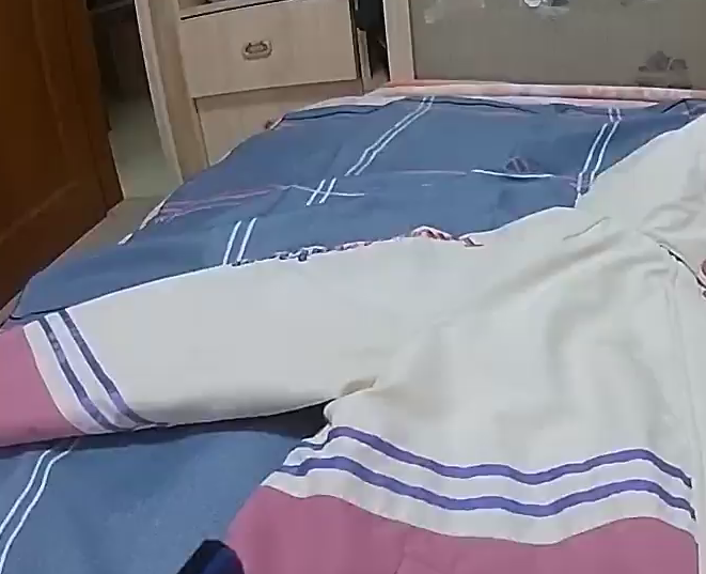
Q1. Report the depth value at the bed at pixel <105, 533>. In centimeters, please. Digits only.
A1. 35.1

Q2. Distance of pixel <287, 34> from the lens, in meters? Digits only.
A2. 1.406

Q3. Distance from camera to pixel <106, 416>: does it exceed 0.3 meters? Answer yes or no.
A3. yes

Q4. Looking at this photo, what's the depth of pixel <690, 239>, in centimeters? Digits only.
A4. 50.7

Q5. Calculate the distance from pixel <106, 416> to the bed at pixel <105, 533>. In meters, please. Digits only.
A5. 0.084

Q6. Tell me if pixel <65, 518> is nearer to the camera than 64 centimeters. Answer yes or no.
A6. yes

